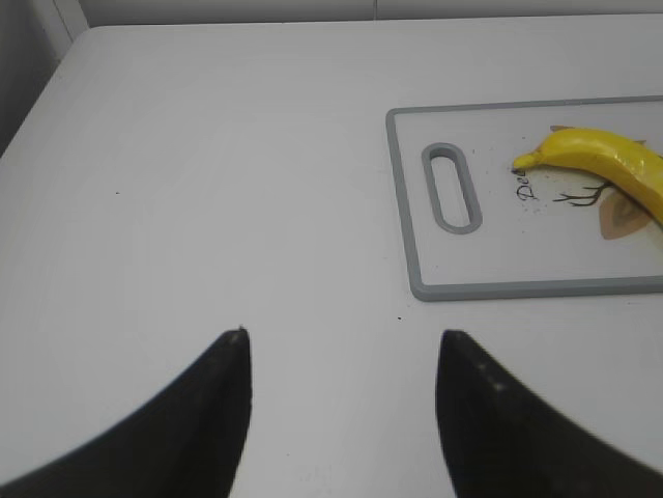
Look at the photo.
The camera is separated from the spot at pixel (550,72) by 0.568m.
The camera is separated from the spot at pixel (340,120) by 0.527m.
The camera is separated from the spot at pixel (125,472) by 0.064m.
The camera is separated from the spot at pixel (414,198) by 0.449m.
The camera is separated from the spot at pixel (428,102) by 0.543m.
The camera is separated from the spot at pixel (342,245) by 0.422m.
